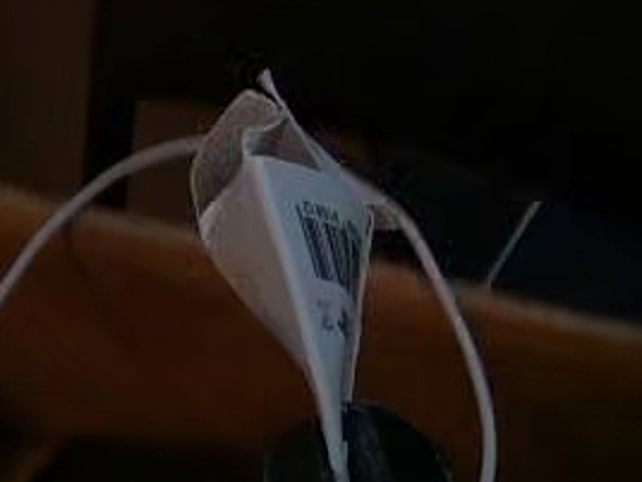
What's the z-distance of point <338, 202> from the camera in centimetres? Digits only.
12.6
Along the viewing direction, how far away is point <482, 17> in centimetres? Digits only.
30.2
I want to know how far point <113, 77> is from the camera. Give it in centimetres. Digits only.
38.0
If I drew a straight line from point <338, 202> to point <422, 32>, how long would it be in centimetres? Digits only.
20.0
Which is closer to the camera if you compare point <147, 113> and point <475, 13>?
point <475, 13>
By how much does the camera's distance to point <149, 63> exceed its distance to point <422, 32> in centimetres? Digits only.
5.6
